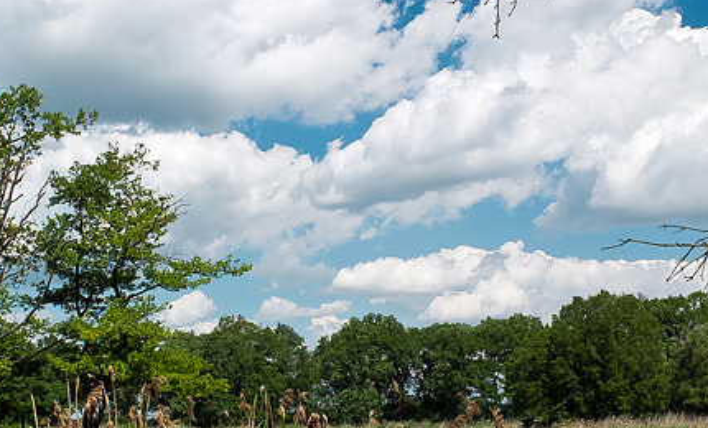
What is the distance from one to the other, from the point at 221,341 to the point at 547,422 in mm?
30118

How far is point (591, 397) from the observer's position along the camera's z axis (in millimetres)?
48352

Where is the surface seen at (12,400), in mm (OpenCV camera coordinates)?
(-9316, 5073, 23460)

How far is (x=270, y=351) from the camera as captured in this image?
71230 mm

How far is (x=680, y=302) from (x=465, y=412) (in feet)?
225

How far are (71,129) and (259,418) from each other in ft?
63.3

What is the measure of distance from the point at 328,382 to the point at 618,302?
2896cm

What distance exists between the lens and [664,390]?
46.9 meters

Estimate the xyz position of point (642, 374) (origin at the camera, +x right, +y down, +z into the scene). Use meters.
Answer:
(14.78, 8.38, 47.36)

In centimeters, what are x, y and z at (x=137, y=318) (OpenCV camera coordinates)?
(-596, 287, 2414)

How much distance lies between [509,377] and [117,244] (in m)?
41.7

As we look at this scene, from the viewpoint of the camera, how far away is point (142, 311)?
2446cm

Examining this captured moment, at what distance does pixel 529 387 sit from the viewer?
52008mm

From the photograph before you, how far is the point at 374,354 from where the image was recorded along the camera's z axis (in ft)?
235

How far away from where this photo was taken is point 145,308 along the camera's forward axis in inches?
970

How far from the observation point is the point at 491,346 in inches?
2874

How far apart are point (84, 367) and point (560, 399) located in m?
33.5

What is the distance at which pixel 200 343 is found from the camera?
71580 mm
